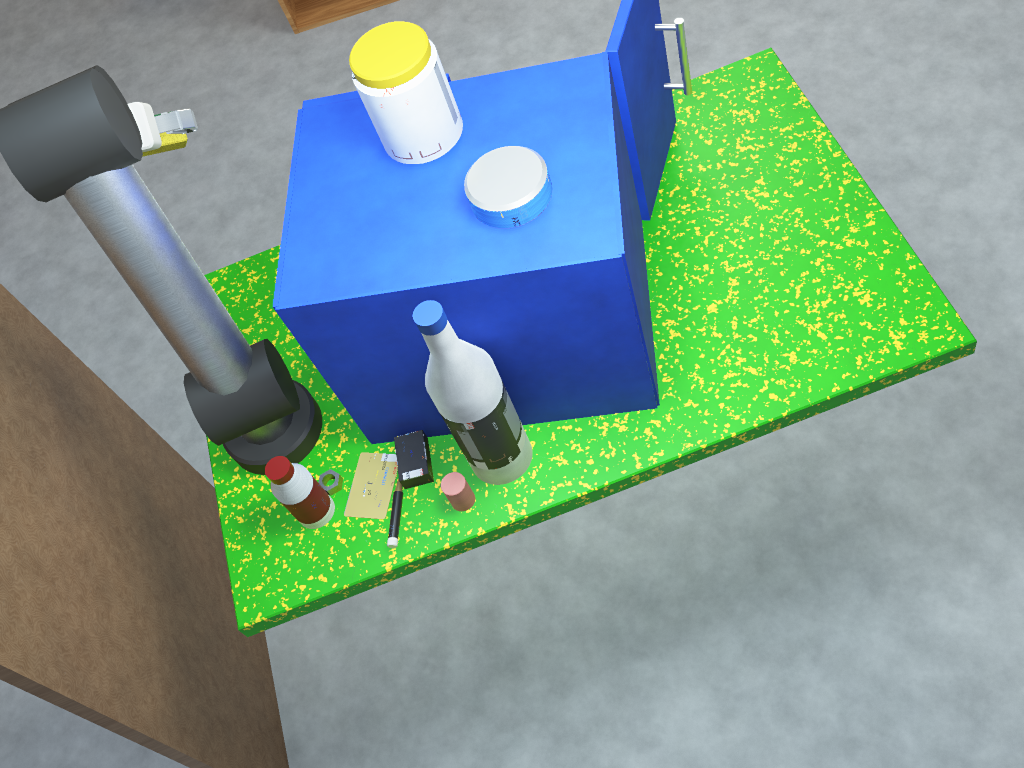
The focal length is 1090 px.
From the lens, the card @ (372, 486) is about 4.3 ft away.
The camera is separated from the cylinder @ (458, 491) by 4.0 ft.
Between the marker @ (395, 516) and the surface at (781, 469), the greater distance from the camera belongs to the surface at (781, 469).
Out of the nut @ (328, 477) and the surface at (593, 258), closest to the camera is the surface at (593, 258).
